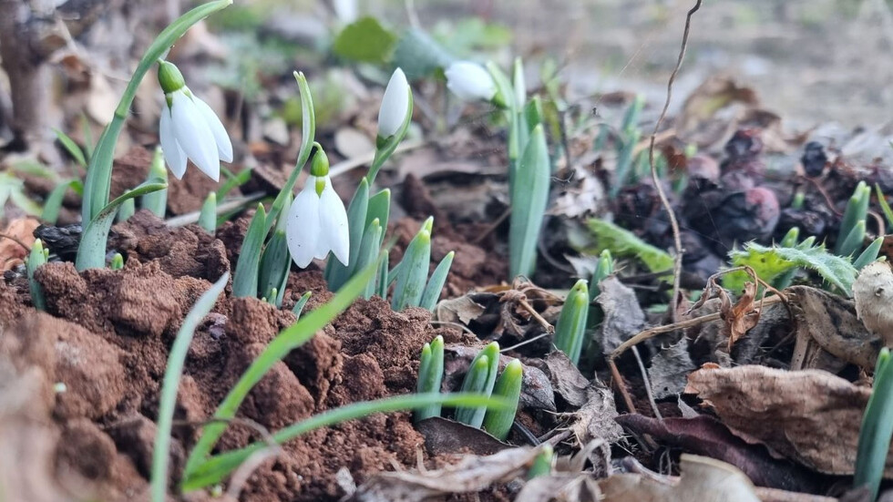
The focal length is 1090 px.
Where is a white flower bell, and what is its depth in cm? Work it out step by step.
Pixel: (189, 128)
Opposite edges: (160, 61), (214, 180)
Apparent size = √((214 - 160)² + (180 - 61)²) = 131 px
Physical size ≈ 2.9 cm
Depth = focal length × physical size / apparent size = 1090 × 2.9 / 131 = 24.1 cm
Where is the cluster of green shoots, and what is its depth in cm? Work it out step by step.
Pixel: (474, 386)
Opposite edges: (418, 367), (517, 404)
Apparent size = √((517 - 418)² + (404 - 367)²) = 106 px
Physical size ≈ 2.2 cm
Depth = focal length × physical size / apparent size = 1090 × 2.2 / 106 = 22.6 cm
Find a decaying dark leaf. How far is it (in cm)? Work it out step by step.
Pixel: (721, 449)
Opposite edges: (619, 416), (814, 484)
Apparent size = √((814 - 619)² + (484 - 416)²) = 207 px
Physical size ≈ 4.4 cm
Depth = focal length × physical size / apparent size = 1090 × 4.4 / 207 = 23.2 cm
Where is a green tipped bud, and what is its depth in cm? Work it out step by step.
Pixel: (573, 322)
Opposite edges: (568, 358), (580, 279)
Apparent size = √((580 - 568)² + (358 - 279)²) = 80 px
Physical size ≈ 1.9 cm
Depth = focal length × physical size / apparent size = 1090 × 1.9 / 80 = 25.9 cm
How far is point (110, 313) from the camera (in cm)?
22.5
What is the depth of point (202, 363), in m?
0.225
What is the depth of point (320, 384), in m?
0.223
